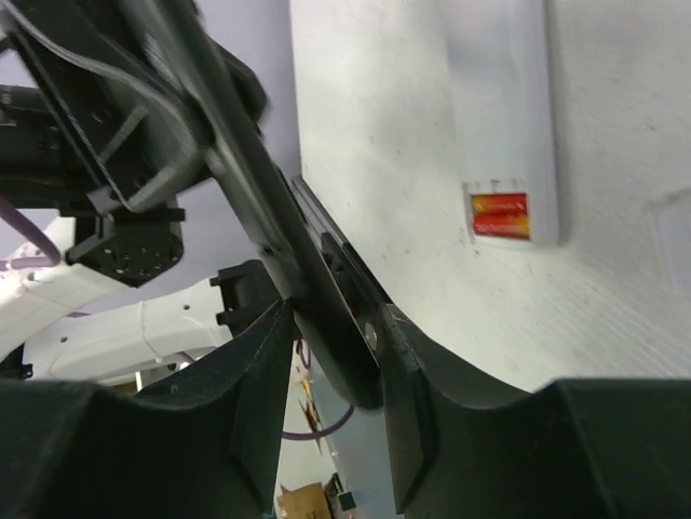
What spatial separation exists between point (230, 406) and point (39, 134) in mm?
242

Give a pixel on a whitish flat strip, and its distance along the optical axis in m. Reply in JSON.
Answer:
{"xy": [507, 97], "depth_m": 0.179}

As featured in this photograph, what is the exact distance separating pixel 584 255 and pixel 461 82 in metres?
0.101

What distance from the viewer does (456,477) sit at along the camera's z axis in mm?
61

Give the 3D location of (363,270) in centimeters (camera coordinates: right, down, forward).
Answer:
(2.2, 1.4, 47.1)

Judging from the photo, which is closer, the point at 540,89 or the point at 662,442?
the point at 662,442

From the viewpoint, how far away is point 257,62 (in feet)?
2.080

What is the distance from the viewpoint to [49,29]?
150 millimetres

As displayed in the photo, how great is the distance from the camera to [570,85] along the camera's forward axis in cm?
16.7

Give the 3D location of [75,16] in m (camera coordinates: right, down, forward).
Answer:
(-0.097, -0.088, 0.153)

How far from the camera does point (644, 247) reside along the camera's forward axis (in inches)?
5.91

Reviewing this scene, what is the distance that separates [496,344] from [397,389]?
0.543 feet

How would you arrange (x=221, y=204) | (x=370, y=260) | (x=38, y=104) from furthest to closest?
(x=221, y=204), (x=370, y=260), (x=38, y=104)

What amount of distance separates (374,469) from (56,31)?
598 mm

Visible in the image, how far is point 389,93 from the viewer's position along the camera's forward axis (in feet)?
1.064

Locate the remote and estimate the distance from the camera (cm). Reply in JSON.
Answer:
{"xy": [308, 281], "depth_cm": 12.8}

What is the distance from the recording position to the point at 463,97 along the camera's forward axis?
208mm

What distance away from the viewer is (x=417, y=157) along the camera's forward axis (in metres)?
0.301
